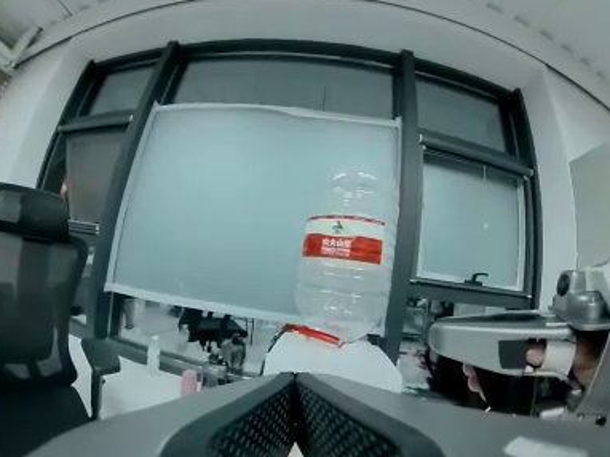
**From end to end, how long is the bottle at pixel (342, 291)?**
The real-world length of the bottle at pixel (342, 291) comes to approximately 14.9 inches.

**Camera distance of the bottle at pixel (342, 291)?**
The z-distance from the camera to the bottle at pixel (342, 291) is 20.4 inches.

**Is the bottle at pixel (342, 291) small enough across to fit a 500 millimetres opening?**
yep

